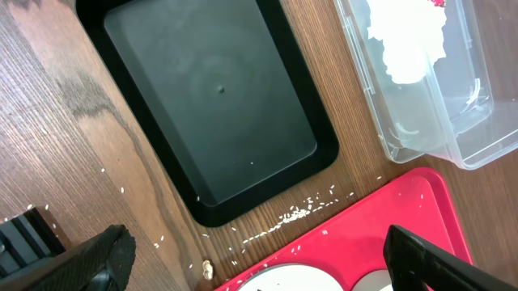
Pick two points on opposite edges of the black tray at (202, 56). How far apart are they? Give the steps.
True size ≈ 20.8 cm
Edge pixels: (138, 119), (292, 33)
Apparent size = √((292 - 138)² + (119 - 33)²) = 176 px
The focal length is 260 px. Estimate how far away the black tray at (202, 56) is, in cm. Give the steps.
Distance = focal length · true size / apparent size = 260 · 20.8 / 176 = 30.7 cm
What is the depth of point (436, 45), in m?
0.335
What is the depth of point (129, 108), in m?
0.294
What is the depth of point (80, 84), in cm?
28.1
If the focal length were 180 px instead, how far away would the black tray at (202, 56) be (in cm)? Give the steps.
Distance = focal length · true size / apparent size = 180 · 20.8 / 176 = 21.3 cm
